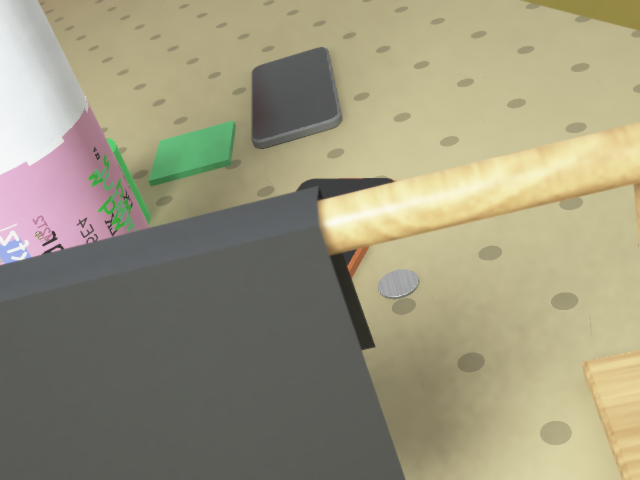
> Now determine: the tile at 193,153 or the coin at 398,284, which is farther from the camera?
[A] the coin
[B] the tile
[B]
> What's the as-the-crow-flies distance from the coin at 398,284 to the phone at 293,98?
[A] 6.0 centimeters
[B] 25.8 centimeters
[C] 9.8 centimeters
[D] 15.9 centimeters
[B]
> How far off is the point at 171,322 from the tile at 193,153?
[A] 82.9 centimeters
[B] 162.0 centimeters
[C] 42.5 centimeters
[C]
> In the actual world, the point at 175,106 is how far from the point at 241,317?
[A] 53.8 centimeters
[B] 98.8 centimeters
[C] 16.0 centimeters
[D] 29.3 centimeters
[A]
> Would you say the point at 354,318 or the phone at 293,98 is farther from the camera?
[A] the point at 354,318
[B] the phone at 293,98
[B]
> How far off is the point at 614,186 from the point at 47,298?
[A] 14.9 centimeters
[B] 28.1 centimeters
[A]
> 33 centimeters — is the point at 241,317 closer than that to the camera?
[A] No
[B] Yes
[B]
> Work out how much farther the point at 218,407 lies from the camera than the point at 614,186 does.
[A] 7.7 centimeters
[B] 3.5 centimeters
[B]
